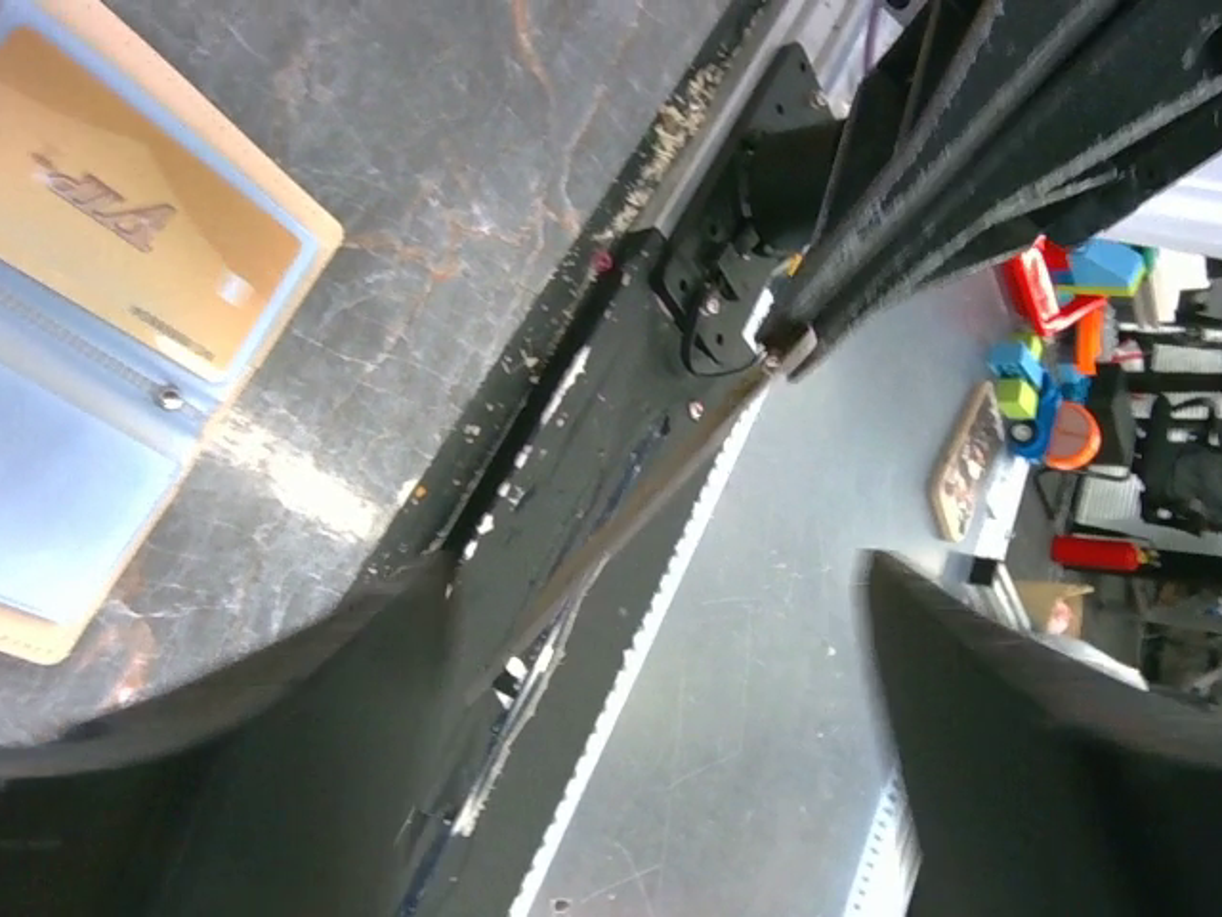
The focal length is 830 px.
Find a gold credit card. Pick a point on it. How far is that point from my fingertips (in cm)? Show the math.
Where the fingertips would meet: at (655, 564), depth ≈ 14.9 cm
Gold credit card: at (42, 170), depth ≈ 21.1 cm
Ahead = object depth − fingertip depth = 21.1 − 14.9 = 6.2 cm
Right of the fingertips ≈ -15.9 cm
Down from the fingertips ≈ -9.3 cm
Distance = √(ahead² + right² + down²) = √(6.2² + (-15.9)² + (-9.3)²) = 19.4 cm
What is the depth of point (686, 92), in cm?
42.5
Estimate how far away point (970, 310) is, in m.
0.737
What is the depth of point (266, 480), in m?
0.270
